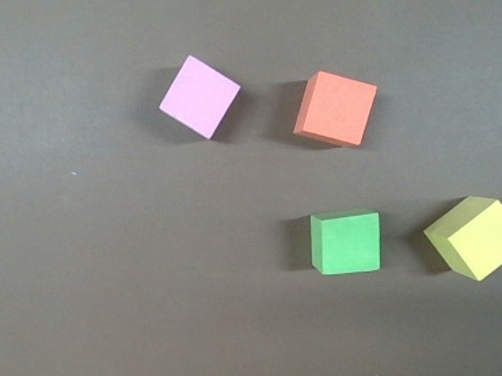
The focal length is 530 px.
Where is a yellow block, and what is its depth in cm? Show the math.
Pixel: (475, 238)
Opposite edges: (455, 208), (498, 265)
Size in the image = sqrt((498 - 455)**2 + (265 - 208)**2) = 71 px
Actual size ~ 7.6 cm
Depth = focal length * actual size / size in the image = 530 * 7.6 / 71 = 56.7 cm
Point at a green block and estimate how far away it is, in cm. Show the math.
Pixel: (346, 238)
Opposite edges: (345, 212), (345, 273)
Size in the image = 273 - 212 = 61 px
Actual size ~ 6.4 cm
Depth = focal length * actual size / size in the image = 530 * 6.4 / 61 = 55.6 cm
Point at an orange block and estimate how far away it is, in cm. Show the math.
Pixel: (337, 102)
Opposite edges: (303, 100), (367, 119)
Size in the image = sqrt((367 - 303)**2 + (119 - 100)**2) = 67 px
Actual size ~ 6.6 cm
Depth = focal length * actual size / size in the image = 530 * 6.6 / 67 = 52.2 cm
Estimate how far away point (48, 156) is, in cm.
59.9
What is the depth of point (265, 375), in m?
0.640
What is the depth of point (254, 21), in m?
0.566
